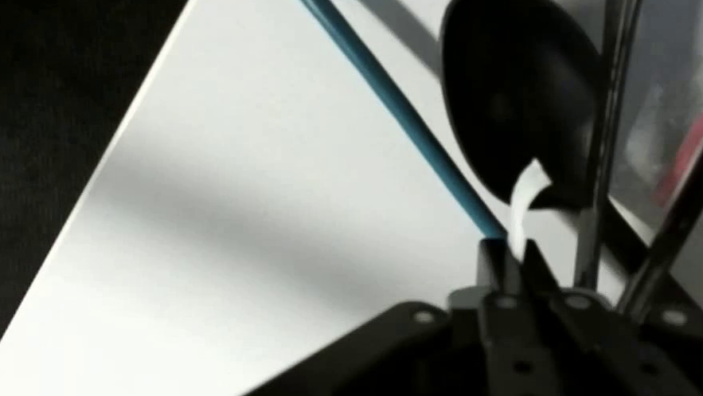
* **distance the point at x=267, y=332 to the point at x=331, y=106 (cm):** 12
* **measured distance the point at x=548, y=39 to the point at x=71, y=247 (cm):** 23
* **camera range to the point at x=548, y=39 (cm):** 19
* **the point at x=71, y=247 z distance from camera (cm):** 29
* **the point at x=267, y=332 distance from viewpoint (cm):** 30
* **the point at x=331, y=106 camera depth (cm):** 24
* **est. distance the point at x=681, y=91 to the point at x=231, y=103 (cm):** 18
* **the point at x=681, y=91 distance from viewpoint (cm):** 23
